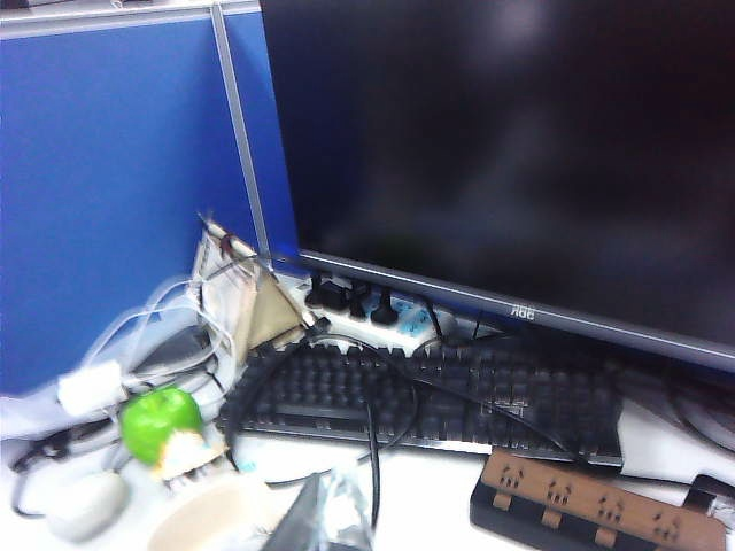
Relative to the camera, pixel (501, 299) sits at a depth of 542 mm.
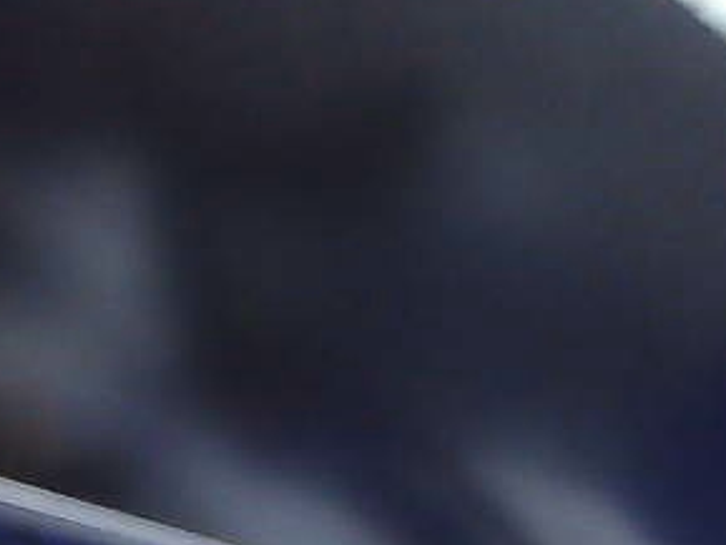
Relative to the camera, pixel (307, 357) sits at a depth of 540 mm.
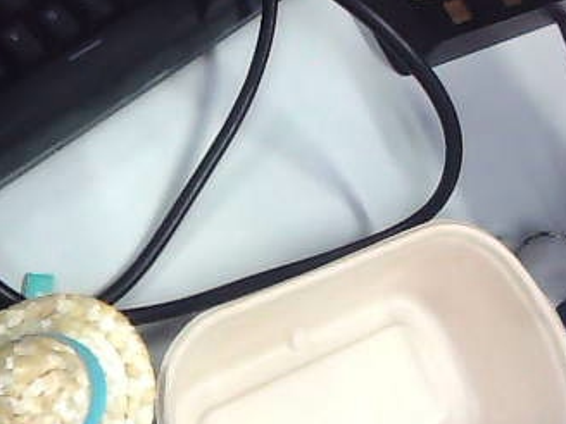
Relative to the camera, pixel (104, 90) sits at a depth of 317 mm.
